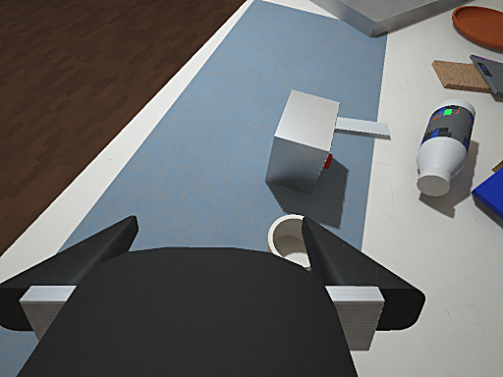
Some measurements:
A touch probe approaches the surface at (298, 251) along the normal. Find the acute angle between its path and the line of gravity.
0 degrees
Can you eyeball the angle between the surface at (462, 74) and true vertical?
90 degrees
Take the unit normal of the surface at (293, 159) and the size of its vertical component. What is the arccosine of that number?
90 degrees
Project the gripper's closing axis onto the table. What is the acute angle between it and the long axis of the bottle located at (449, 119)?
59 degrees
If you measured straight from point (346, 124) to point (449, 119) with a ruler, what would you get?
0.114 m
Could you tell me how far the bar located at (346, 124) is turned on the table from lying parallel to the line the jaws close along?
5 degrees
